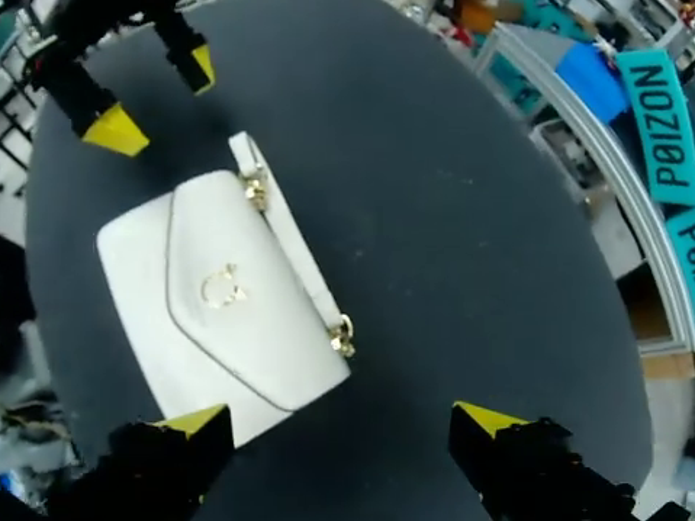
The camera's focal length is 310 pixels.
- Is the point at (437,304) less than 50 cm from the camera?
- Yes.
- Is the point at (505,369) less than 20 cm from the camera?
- No.
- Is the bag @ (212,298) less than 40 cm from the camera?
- Yes.
